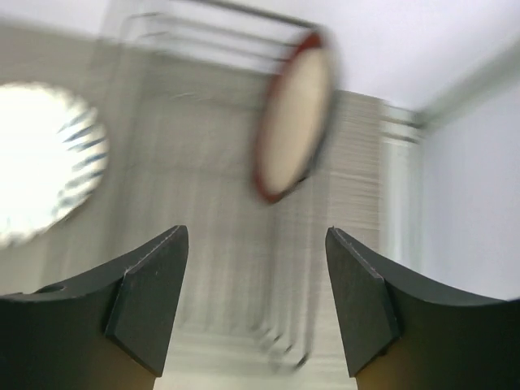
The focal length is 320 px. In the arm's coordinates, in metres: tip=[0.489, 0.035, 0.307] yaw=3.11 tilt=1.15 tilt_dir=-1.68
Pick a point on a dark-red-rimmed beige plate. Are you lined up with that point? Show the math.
Dark-red-rimmed beige plate: pixel (301, 105)
Going straight down, the gripper lands at: (218, 265)
Offset right in the picture ≈ 0.073 m
Offset up in the picture ≈ 0.163 m
Picture right, in the arm's axes = (cos(yaw), sin(yaw)) = (cos(3.11), sin(3.11)) = (-1.000, 0.032)
Picture up, in the arm's axes = (-sin(yaw), cos(yaw)) = (-0.032, -1.000)
Move = offset right × picture right + offset up × picture up = 0.073 × (-1.000, 0.032) + 0.163 × (-0.032, -1.000) = (-0.078, -0.161) m
New position = tip + move = (0.489, 0.035) + (-0.078, -0.161) = (0.411, -0.126) m
Distance to move = √((-0.078)² + (-0.161)²) = 0.179 m
Lined up (within 0.02 m)? 0.179 ≥ 0.02, so no
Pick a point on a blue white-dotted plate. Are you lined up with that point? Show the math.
Blue white-dotted plate: pixel (53, 137)
Going straight down, the gripper lands at: (218, 265)
Offset right in the picture ≈ -0.223 m
Offset up in the picture ≈ 0.157 m
Picture right, in the arm's axes = (cos(yaw), sin(yaw)) = (cos(3.11), sin(3.11)) = (-1.000, 0.032)
Picture up, in the arm's axes = (-sin(yaw), cos(yaw)) = (-0.032, -1.000)
Move = offset right × picture right + offset up × picture up = -0.223 × (-1.000, 0.032) + 0.157 × (-0.032, -1.000) = (0.218, -0.164) m
New position = tip + move = (0.489, 0.035) + (0.218, -0.164) = (0.707, -0.129) m
Distance to move = √(0.218² + (-0.164)²) = 0.273 m
Lined up (within 0.02 m)? 0.273 ≥ 0.02, so no
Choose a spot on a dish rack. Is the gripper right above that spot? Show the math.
Dish rack: pixel (192, 88)
Going straight down, the gripper lands at: (218, 265)
Offset right in the picture ≈ -0.051 m
Offset up in the picture ≈ 0.251 m
Picture right, in the arm's axes = (cos(yaw), sin(yaw)) = (cos(3.11), sin(3.11)) = (-1.000, 0.032)
Picture up, in the arm's axes = (-sin(yaw), cos(yaw)) = (-0.032, -1.000)
Move = offset right × picture right + offset up × picture up = -0.051 × (-1.000, 0.032) + 0.251 × (-0.032, -1.000) = (0.043, -0.253) m
New position = tip + move = (0.489, 0.035) + (0.043, -0.253) = (0.532, -0.218) m
Distance to move = √(0.043² + (-0.253)²) = 0.257 m
Lined up (within 0.02 m)? 0.257 ≥ 0.02, so no
